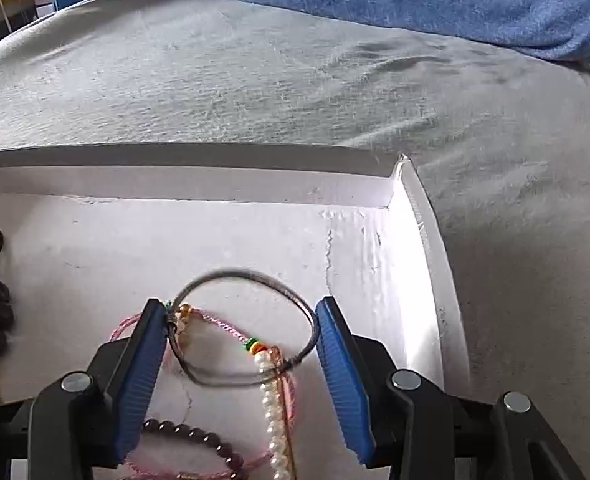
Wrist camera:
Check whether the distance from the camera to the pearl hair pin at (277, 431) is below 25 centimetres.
Yes.

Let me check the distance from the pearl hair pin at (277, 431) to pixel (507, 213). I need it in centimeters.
Approx. 19.3 centimetres.

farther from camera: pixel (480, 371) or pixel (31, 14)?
Pixel (31, 14).

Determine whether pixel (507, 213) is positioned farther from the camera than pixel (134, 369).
Yes.

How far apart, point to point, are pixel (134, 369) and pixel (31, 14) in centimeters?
Approx. 224.0 centimetres.

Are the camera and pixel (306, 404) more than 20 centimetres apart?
No.

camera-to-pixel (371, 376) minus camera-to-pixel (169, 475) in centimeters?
Approx. -2.3 centimetres.

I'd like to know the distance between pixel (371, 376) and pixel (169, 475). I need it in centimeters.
Approx. 8.0 centimetres.

